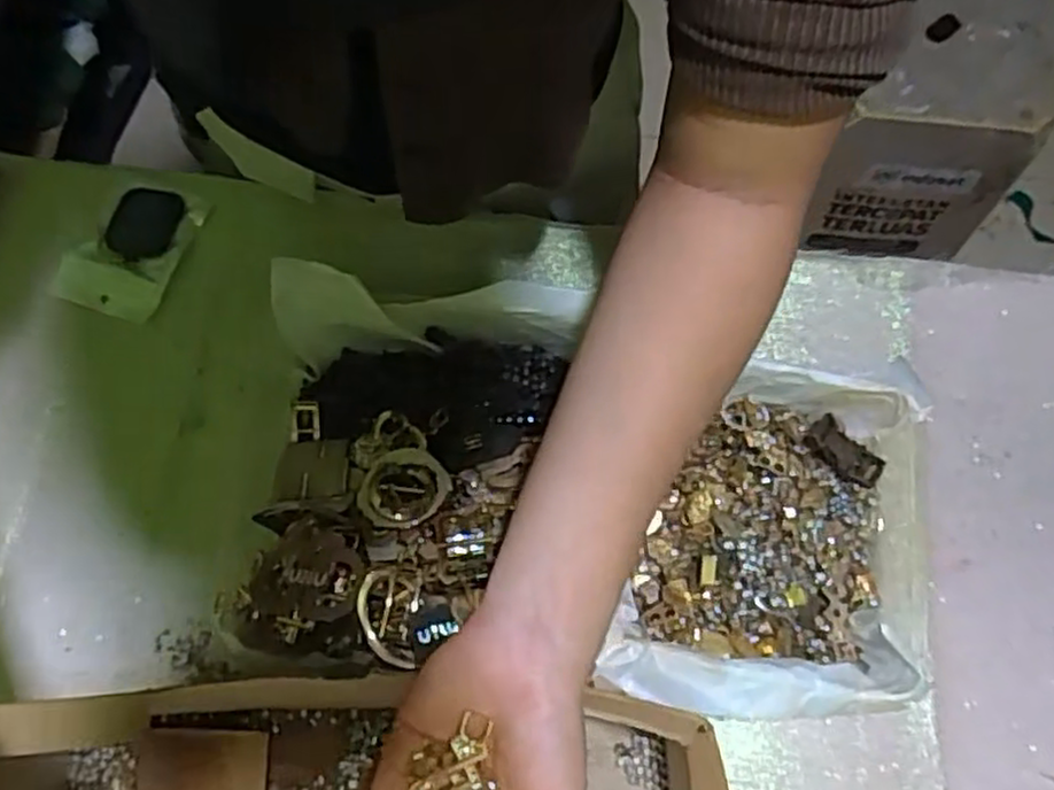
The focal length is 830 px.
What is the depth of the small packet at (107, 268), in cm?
53.2
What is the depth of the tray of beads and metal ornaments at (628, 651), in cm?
45.5
